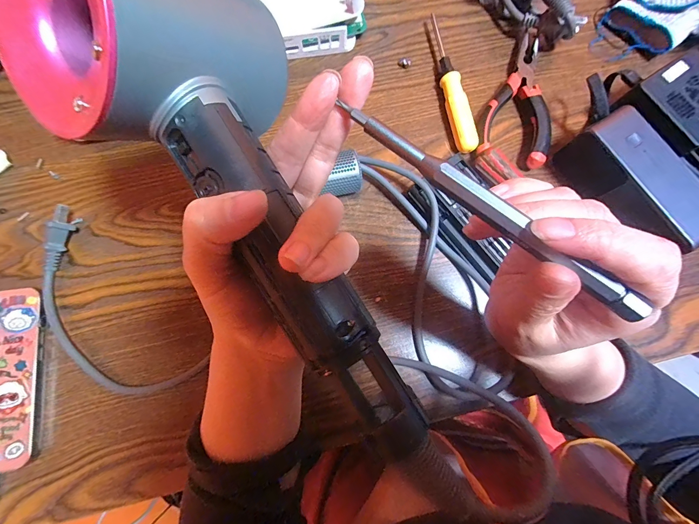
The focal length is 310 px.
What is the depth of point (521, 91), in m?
0.315
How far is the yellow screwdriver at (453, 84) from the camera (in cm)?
32.5
